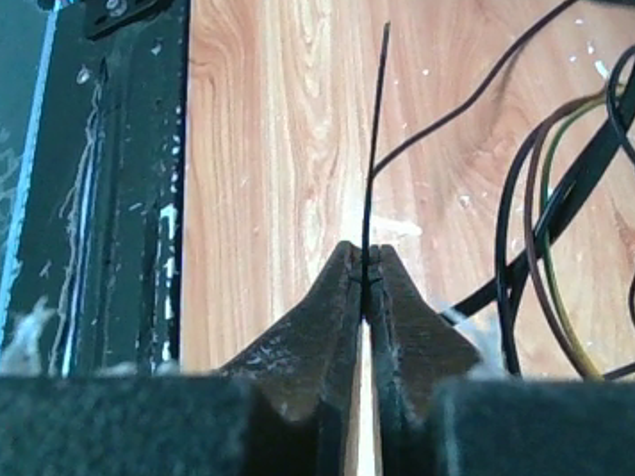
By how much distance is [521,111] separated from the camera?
276 mm

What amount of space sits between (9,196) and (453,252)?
30.5 centimetres

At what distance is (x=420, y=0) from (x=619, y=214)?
0.149 meters

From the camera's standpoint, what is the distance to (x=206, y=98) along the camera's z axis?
382mm

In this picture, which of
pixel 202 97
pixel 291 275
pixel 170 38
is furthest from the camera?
pixel 170 38

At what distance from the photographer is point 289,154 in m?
0.335

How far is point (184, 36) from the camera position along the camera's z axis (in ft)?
1.385

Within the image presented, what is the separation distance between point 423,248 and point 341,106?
89 mm

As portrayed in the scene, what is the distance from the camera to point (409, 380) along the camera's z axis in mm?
78

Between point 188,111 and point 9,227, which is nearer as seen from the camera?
point 188,111

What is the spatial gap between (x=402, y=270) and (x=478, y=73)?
19.0cm

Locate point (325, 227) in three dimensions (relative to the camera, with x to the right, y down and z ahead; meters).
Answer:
(0.004, -0.005, 0.309)

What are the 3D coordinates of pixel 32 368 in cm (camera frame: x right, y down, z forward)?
(-14.6, 6.6, 37.8)

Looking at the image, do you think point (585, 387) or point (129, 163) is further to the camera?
point (129, 163)

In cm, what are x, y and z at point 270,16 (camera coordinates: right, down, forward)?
(-2.6, -12.3, 37.9)

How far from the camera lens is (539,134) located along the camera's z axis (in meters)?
0.258

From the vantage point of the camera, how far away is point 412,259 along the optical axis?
280mm

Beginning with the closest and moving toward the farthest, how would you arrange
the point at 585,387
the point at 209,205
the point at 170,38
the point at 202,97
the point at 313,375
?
the point at 585,387 → the point at 313,375 → the point at 209,205 → the point at 202,97 → the point at 170,38

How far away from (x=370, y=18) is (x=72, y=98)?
0.715 feet

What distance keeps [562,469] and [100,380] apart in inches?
0.89

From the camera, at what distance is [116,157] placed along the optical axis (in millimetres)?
409

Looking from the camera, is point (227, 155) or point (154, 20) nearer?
point (227, 155)

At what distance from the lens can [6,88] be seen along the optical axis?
1.650 feet
